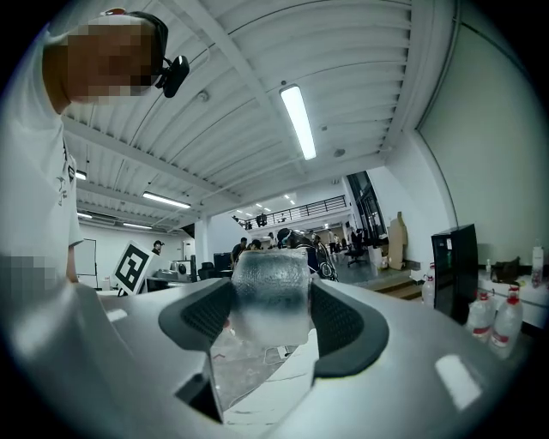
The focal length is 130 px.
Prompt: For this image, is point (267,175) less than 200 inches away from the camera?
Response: Yes.

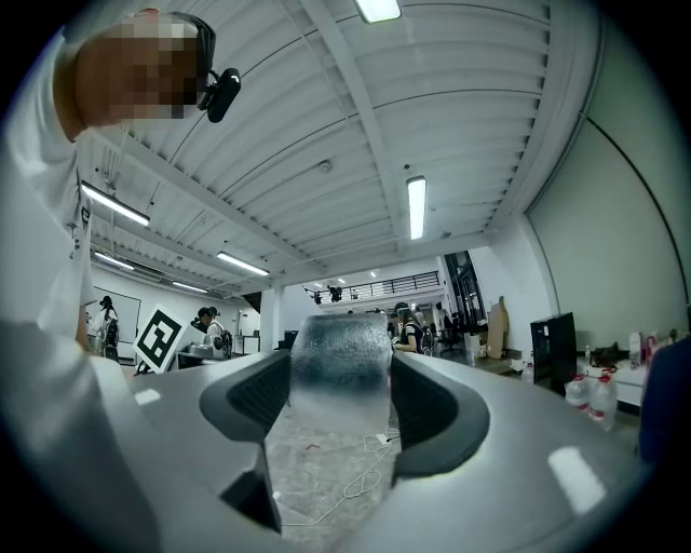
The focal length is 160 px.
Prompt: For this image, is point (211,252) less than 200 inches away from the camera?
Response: Yes.

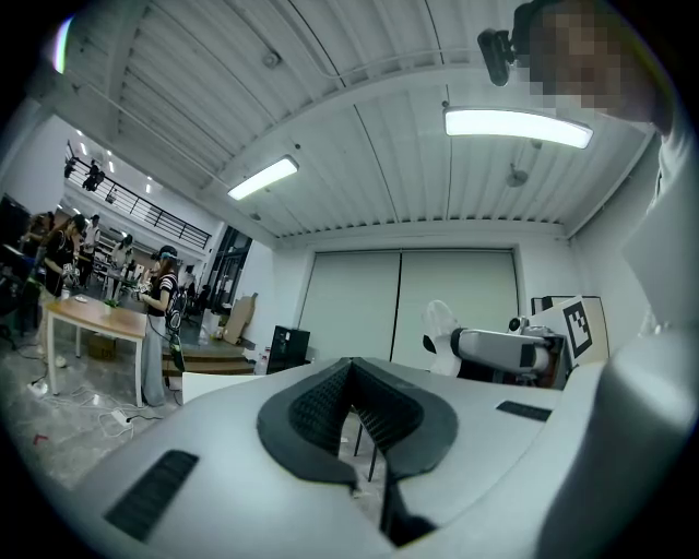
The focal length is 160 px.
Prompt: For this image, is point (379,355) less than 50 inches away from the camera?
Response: No.

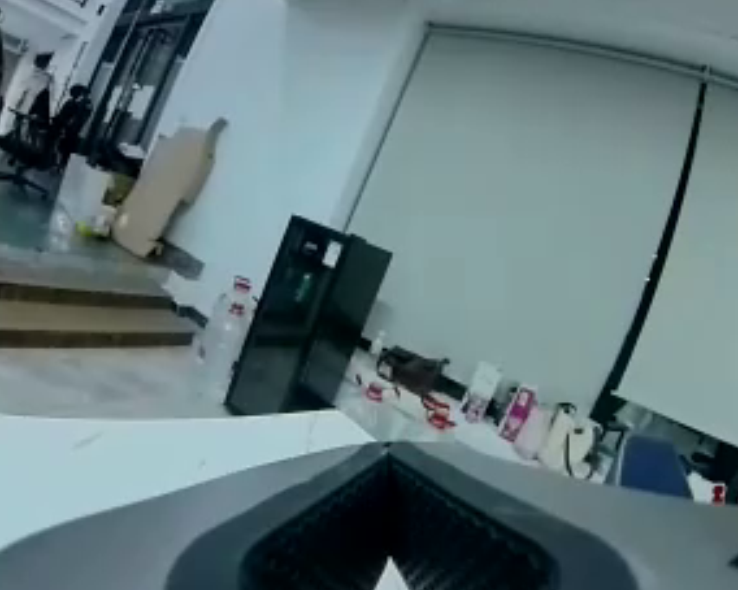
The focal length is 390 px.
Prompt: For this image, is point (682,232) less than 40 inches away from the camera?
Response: No.

